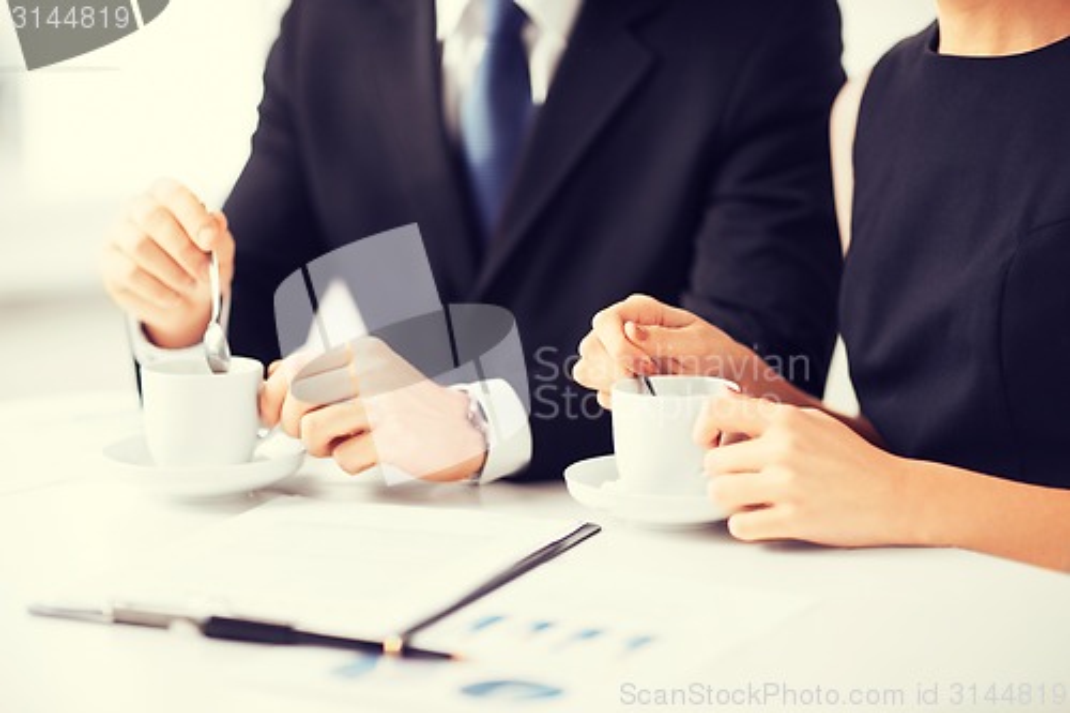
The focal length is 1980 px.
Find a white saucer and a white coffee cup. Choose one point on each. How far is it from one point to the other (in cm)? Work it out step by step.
White saucer: at (206, 476), depth: about 135.3 cm
White coffee cup: at (662, 433), depth: about 127.5 cm
Difference across the image: about 30.8 cm
Depth difference = 135.3 - 127.5 = 7.8 cm
Straight-line distance = sqrt(difference across the image^2 + depth difference^2) = sqrt(30.8^2 + 7.8^2) = 31.8 cm
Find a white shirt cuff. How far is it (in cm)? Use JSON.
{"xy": [501, 429], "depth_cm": 142.1}
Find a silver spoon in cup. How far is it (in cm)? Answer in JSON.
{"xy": [215, 328], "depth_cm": 145.9}
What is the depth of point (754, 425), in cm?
126.8
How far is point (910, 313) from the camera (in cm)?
150.6
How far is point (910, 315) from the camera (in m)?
1.505
